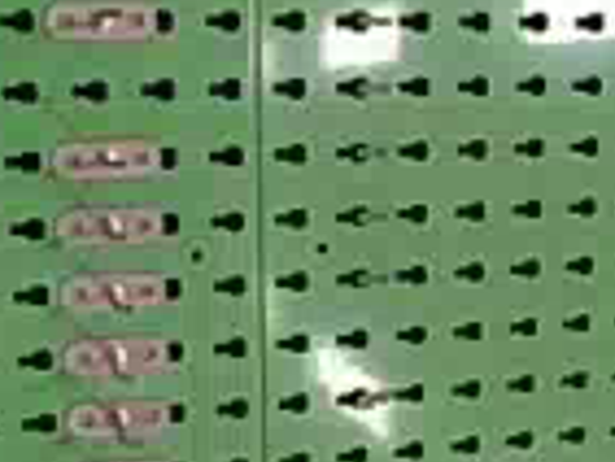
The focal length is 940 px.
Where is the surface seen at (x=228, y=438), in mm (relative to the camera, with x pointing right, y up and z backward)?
(-63, -165, -740)

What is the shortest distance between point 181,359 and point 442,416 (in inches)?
8.85

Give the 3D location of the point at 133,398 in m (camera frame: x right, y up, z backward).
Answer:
(-0.135, -0.130, -0.717)

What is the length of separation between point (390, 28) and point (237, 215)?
185 mm

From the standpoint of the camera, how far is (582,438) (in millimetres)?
831

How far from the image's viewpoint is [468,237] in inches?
30.32

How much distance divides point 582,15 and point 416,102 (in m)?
0.155

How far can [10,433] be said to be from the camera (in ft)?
2.287

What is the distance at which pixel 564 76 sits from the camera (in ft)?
2.534

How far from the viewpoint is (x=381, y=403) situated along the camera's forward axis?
76.8 centimetres

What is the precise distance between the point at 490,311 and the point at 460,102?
0.568 ft

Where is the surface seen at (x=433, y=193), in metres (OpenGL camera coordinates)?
(0.100, 0.029, -0.757)

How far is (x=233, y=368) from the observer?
0.734m

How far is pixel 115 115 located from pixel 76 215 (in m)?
0.079

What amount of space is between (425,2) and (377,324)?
0.254m

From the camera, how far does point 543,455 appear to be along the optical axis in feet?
2.665

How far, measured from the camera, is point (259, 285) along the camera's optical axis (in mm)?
731

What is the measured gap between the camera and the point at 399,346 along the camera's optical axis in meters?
0.767
